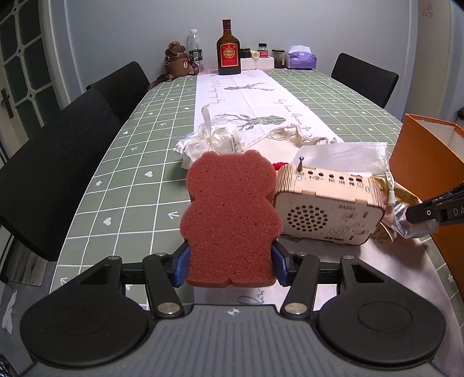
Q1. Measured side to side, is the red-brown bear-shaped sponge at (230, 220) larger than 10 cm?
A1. No

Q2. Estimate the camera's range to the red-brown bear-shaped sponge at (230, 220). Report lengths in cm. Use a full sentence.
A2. Measured from the camera, the red-brown bear-shaped sponge at (230, 220) is 14.2 cm away.

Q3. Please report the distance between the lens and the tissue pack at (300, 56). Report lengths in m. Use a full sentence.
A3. The tissue pack at (300, 56) lies at roughly 0.869 m from the camera.

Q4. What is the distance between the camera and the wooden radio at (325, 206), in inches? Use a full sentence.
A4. Measured from the camera, the wooden radio at (325, 206) is 7.5 in away.

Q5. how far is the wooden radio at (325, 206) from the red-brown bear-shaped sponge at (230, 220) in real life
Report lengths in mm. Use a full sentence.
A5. A string stretched from the red-brown bear-shaped sponge at (230, 220) to the wooden radio at (325, 206) would measure 100 mm.

